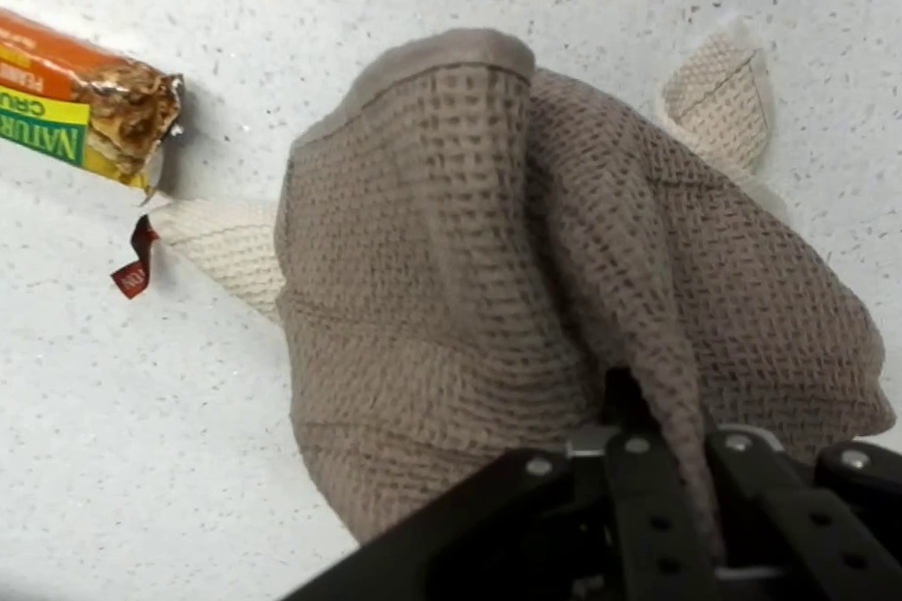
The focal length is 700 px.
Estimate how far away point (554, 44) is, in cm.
26.6
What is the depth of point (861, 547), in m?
0.090
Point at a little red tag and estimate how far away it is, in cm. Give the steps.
Pixel: (140, 268)
Opposite edges: (123, 293), (154, 230)
Size in the image = √((154 − 123)² + (293 − 230)²) = 70 px
True size ≈ 2.9 cm
Depth = focal length × true size ÷ size in the image = 700 × 2.9 ÷ 70 = 29.0 cm
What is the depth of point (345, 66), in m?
0.269
